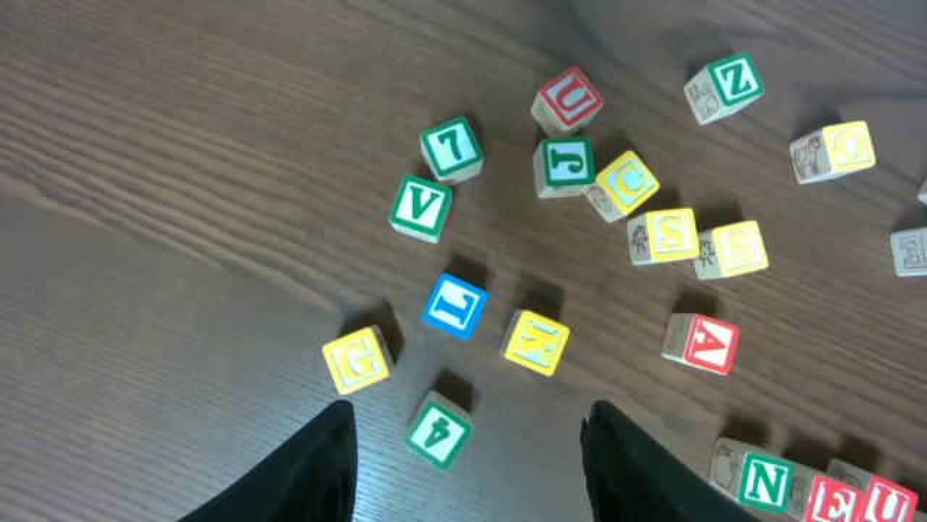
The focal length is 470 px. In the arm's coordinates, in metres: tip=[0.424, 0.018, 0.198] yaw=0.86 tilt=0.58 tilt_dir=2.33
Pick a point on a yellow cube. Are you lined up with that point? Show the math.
Yellow cube: pixel (358, 360)
Going straight down, the gripper lands at: (441, 353)
Offset right in the picture: about -0.047 m
Offset up in the picture: about -0.002 m
Picture right, in the arm's axes = (cos(yaw), sin(yaw)) = (cos(0.86), sin(0.86)) = (0.652, 0.758)
Picture up, in the arm's axes = (-sin(yaw), cos(yaw)) = (-0.758, 0.652)
Move = offset right * picture right + offset up * picture up = -0.047 * (0.652, 0.758) + (-0.002) * (-0.758, 0.652) = (-0.029, -0.037) m
New position = tip + move = (0.424, 0.018) + (-0.029, -0.037) = (0.395, -0.019) m
Length of the move = sqrt((-0.029)^2 + (-0.037)^2) = 0.047 m
Lined up (within 0.02 m)? 0.047 >= 0.02, so no
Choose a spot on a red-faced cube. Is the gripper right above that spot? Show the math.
Red-faced cube: pixel (568, 100)
Going straight down, the gripper lands at: (441, 353)
Offset right in the picture: about 0.073 m
Offset up in the picture: about 0.154 m
Picture right, in the arm's axes = (cos(yaw), sin(yaw)) = (cos(0.86), sin(0.86)) = (0.652, 0.758)
Picture up, in the arm's axes = (-sin(yaw), cos(yaw)) = (-0.758, 0.652)
Move = offset right * picture right + offset up * picture up = 0.073 * (0.652, 0.758) + 0.154 * (-0.758, 0.652) = (-0.069, 0.156) m
New position = tip + move = (0.424, 0.018) + (-0.069, 0.156) = (0.355, 0.174) m
Length of the move = sqrt((-0.069)^2 + 0.156^2) = 0.171 m
Lined up (within 0.02 m)? 0.171 >= 0.02, so no
